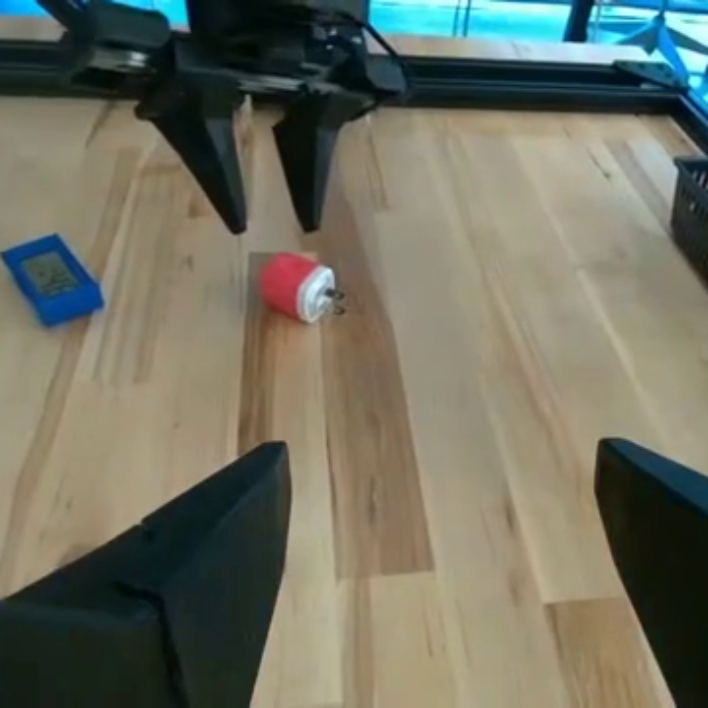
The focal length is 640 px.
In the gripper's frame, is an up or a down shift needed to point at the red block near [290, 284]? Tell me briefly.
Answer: Shift down.
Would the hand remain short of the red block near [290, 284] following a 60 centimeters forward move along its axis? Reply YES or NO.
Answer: NO.
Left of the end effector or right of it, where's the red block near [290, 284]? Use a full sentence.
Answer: The lateral correction needed for the red block near [290, 284] is to the left.
